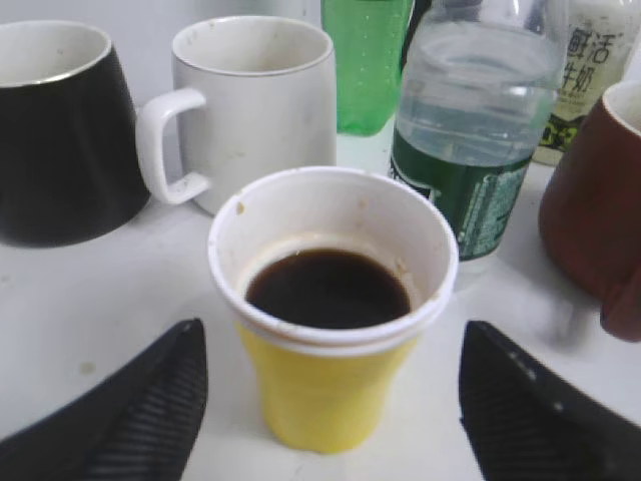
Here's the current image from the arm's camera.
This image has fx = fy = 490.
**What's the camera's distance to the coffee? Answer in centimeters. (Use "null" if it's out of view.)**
16.2cm.

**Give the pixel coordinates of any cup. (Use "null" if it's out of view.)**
<321, 392>

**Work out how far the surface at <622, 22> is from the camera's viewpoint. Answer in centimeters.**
27.1cm.

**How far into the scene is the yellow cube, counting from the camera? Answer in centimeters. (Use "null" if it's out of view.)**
null

